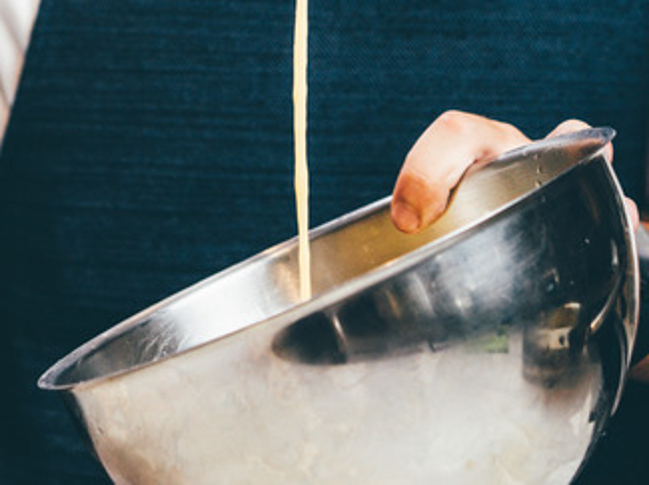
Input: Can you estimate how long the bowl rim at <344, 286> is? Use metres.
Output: 0.22
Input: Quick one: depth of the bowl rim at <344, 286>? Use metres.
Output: 0.65
